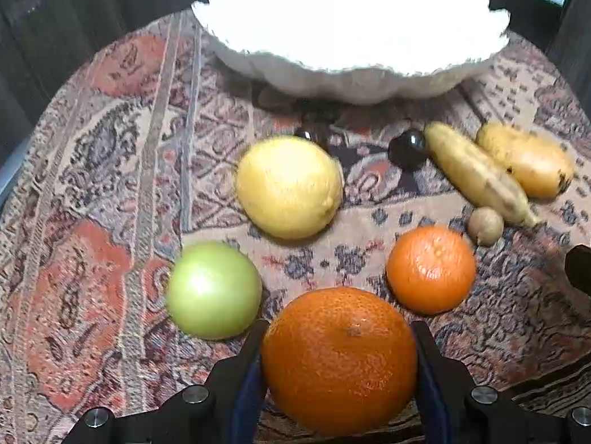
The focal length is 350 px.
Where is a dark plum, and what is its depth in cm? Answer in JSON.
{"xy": [406, 149], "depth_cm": 22.5}
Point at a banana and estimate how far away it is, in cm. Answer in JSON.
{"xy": [477, 179], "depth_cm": 20.9}
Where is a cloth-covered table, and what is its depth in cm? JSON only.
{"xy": [88, 252], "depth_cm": 19.5}
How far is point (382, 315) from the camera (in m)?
0.10
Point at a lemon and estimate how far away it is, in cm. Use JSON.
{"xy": [290, 187], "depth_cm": 17.2}
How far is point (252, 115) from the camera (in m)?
0.26
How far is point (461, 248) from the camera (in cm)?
17.1
